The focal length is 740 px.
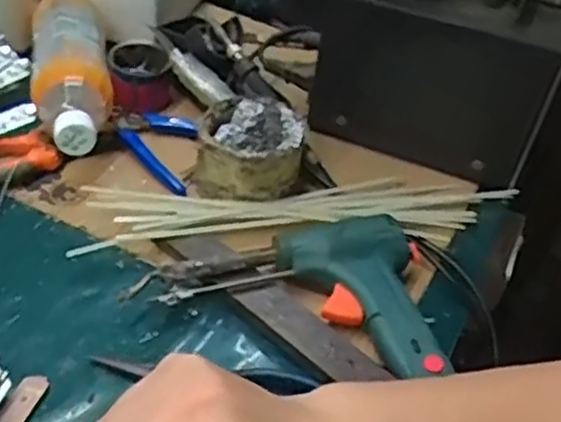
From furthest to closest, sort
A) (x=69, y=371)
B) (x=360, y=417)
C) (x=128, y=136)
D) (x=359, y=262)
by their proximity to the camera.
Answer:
1. (x=128, y=136)
2. (x=359, y=262)
3. (x=69, y=371)
4. (x=360, y=417)

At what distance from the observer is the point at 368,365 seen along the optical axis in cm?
46.8

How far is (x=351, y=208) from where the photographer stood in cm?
57.9

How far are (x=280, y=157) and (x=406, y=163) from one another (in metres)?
0.147

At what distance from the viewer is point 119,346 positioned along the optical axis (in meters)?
0.474

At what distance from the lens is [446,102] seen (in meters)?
0.605

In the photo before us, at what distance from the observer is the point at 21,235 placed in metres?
0.546

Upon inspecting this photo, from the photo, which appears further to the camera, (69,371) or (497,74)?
(497,74)

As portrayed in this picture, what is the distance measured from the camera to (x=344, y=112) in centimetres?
64.7

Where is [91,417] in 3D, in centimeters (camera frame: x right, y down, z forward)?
(-11.5, 12.6, 43.8)

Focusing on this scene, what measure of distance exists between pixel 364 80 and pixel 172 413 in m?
0.410

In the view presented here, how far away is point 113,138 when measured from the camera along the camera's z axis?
617 millimetres

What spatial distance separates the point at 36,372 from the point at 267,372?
0.147 metres

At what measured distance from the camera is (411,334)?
0.471 meters

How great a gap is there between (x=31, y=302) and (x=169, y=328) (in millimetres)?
97

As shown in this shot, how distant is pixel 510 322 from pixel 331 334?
0.270 meters

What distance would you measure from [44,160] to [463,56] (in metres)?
0.337

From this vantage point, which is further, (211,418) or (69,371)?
(69,371)

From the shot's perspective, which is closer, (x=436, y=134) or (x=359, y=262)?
(x=359, y=262)

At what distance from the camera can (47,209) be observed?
0.564 meters

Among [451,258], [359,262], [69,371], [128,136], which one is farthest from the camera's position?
[128,136]

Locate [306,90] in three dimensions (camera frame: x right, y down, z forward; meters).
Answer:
(0.023, -0.106, 0.659)

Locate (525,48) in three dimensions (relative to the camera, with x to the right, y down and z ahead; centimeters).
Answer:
(17.3, -11.5, 53.9)
